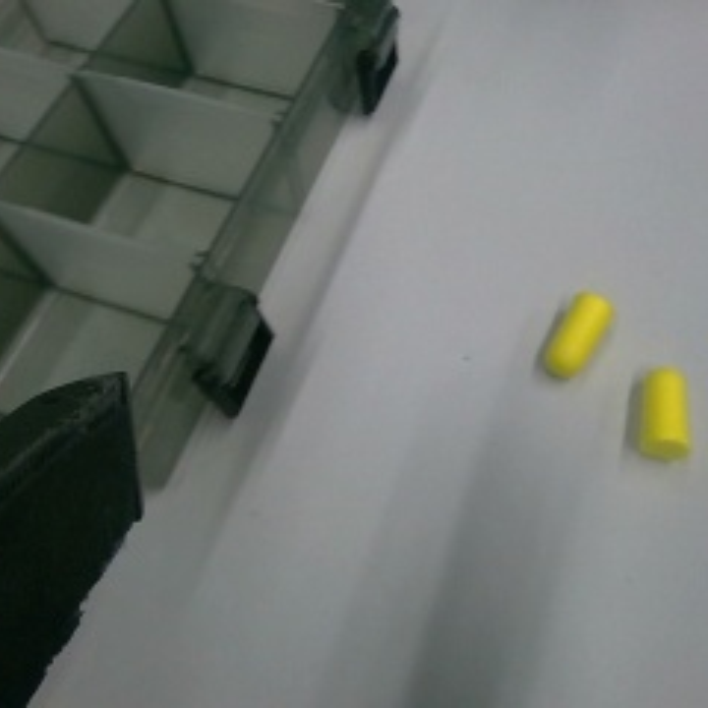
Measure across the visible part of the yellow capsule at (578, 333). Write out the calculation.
True size ≈ 2.7 cm
Edge pixels: (554, 375), (600, 296)
Apparent size = √((600 - 554)² + (375 - 296)²) = 91 px
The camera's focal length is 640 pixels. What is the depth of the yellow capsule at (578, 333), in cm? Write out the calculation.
Depth = focal length × true size / apparent size = 640 × 2.7 / 91 = 19.0 cm
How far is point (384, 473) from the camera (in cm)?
17.5
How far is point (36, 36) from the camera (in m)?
0.244
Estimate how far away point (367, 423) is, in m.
0.181
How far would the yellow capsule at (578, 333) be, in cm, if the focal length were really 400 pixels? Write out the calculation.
Depth = focal length × true size / apparent size = 400 × 2.7 / 91 = 11.9 cm
